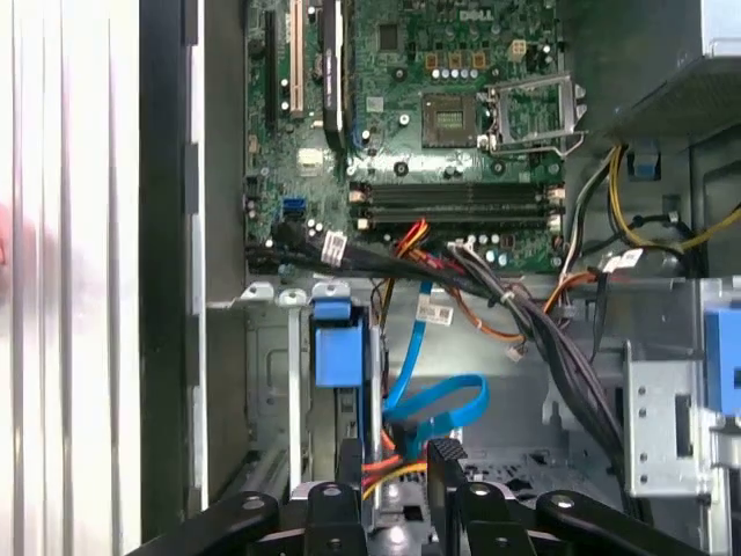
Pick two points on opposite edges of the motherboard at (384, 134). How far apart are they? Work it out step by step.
Actual size ~ 23.7 cm
Edge pixels: (247, 133), (563, 136)
Size in pixels = sqrt((563 - 247)**2 + (136 - 133)**2) = 316 px
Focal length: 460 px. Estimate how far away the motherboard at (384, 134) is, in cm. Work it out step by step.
Distance from the camera = focal length * actual size / size in pixels = 460 * 23.7 / 316 = 34.5 cm
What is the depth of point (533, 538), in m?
0.107
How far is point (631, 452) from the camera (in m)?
0.208
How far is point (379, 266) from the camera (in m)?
0.285
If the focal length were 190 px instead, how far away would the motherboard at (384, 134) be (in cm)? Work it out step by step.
Distance from the camera = focal length * actual size / size in pixels = 190 * 23.7 / 316 = 14.2 cm
